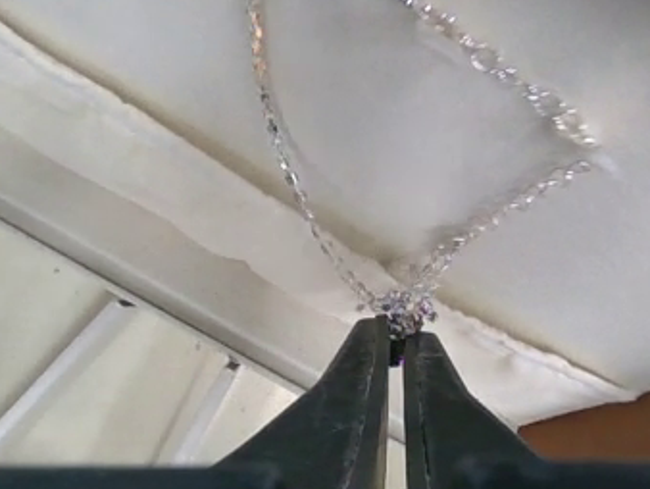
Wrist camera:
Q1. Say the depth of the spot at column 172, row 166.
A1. approximately 0.179 m

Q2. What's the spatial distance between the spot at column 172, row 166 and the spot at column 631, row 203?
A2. approximately 0.105 m

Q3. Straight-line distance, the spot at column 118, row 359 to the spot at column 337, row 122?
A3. approximately 0.152 m

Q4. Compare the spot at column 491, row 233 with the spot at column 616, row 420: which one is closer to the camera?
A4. the spot at column 491, row 233

